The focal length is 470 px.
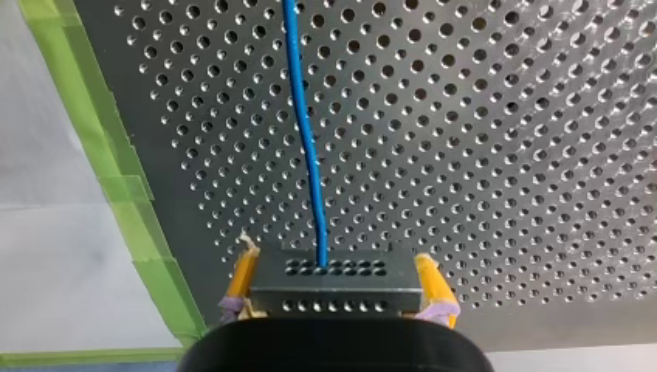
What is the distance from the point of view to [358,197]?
36.4 centimetres

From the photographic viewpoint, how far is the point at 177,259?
1.382 ft

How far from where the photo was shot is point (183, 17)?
30.2 centimetres

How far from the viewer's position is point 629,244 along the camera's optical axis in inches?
14.07

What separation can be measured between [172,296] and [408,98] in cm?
29.2

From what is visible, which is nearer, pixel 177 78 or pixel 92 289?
pixel 177 78

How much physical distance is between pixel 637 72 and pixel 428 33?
0.131 meters

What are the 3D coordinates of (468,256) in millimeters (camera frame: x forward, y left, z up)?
(381, -113, -47)

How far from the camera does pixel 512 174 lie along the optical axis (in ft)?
1.099

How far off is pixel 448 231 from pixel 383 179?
0.071 meters

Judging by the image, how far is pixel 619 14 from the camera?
27.2cm

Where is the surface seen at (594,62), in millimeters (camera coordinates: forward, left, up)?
(288, -162, 84)

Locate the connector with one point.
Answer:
[333, 287]

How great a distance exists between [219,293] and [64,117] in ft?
0.656

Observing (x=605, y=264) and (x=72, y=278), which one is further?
(x=72, y=278)

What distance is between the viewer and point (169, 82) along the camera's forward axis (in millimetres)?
328

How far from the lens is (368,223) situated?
378 mm

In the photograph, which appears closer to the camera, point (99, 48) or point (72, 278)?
point (99, 48)
